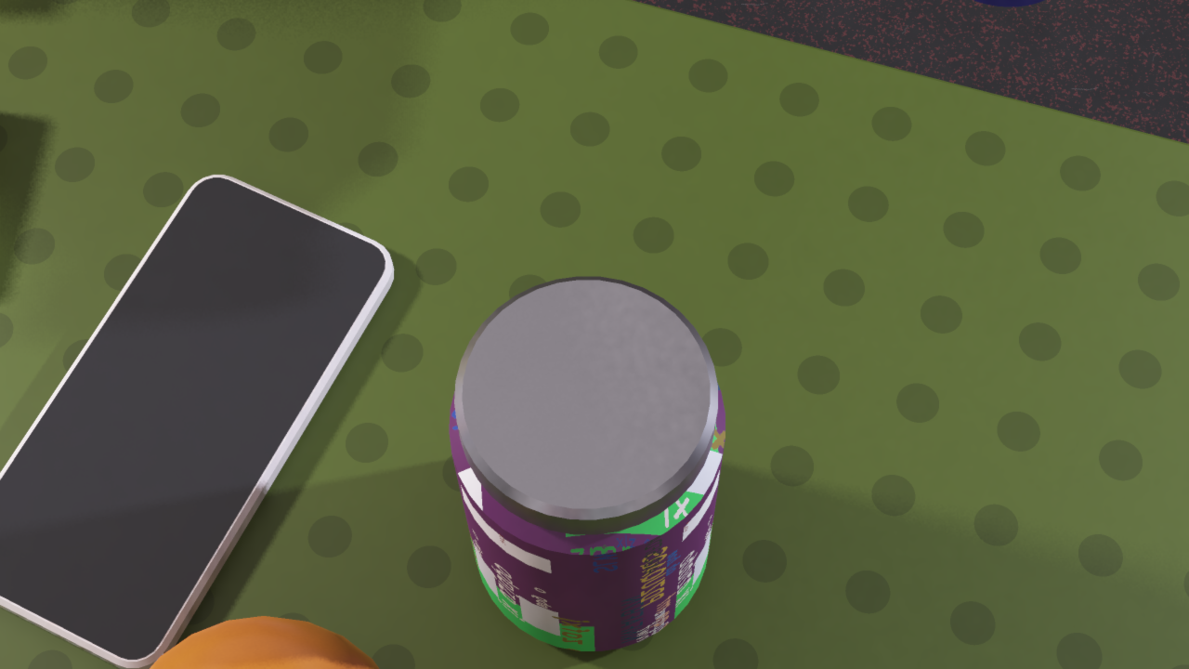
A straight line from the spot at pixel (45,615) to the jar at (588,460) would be 19 cm long.
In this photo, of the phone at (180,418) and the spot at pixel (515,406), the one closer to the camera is the spot at pixel (515,406).
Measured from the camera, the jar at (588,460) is 44 cm away.
